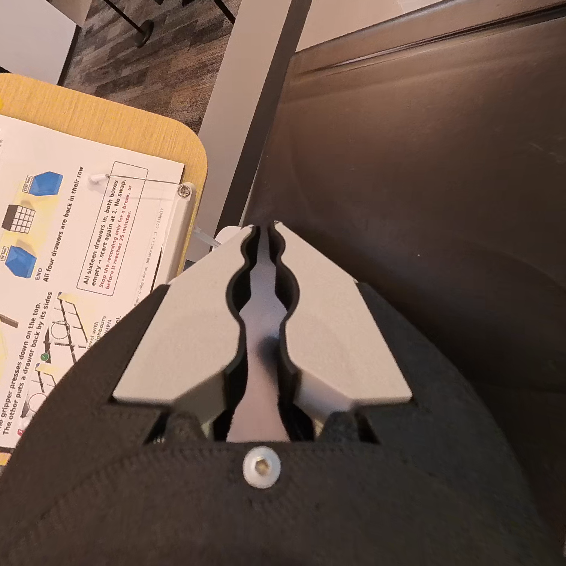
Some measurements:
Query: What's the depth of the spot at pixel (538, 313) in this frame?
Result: 9.6 cm
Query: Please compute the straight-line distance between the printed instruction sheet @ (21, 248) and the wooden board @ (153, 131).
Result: 16.3 cm
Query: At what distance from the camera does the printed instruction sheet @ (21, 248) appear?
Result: 25.5 cm
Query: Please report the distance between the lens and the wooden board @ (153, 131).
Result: 28.2 cm
